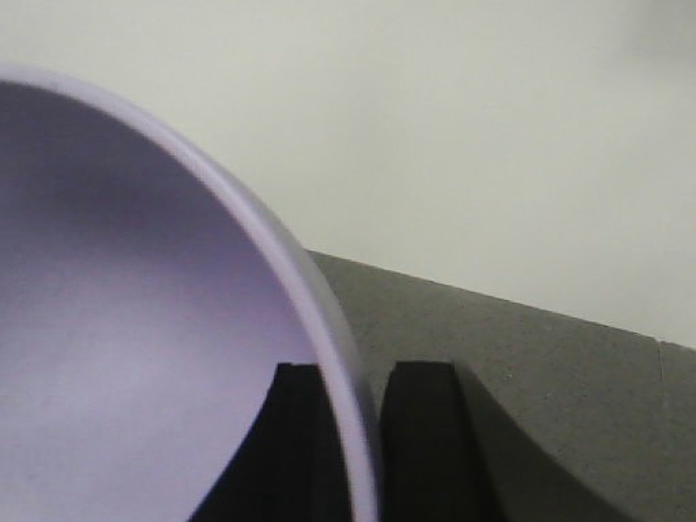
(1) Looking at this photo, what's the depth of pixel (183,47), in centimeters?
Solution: Maybe 70.4cm.
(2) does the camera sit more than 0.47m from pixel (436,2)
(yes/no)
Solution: Yes.
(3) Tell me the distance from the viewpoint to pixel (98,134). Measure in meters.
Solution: Close to 0.123m.
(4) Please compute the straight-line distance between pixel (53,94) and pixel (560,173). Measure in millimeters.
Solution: Roughly 563mm.
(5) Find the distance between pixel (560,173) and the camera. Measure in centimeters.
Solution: Close to 61.4cm.
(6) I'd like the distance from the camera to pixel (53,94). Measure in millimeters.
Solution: 109mm, roughly.
